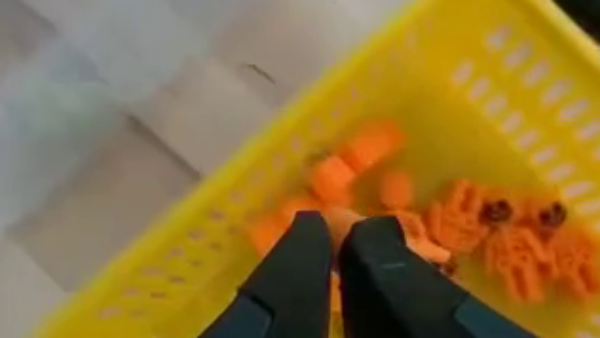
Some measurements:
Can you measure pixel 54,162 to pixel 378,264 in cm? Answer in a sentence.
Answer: It comes to 14.6 centimetres.
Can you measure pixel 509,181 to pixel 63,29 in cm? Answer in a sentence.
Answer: It comes to 15.6 centimetres.
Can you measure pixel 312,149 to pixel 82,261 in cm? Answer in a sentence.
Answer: It comes to 8.3 centimetres.
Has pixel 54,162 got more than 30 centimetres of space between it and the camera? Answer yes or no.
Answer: No
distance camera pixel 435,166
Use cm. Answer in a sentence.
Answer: Pixel 435,166 sits about 20.1 centimetres away.
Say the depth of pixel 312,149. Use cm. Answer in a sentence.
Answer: I'd estimate 17.6 centimetres.
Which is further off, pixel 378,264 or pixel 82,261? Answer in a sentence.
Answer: Pixel 82,261 sits farther back.
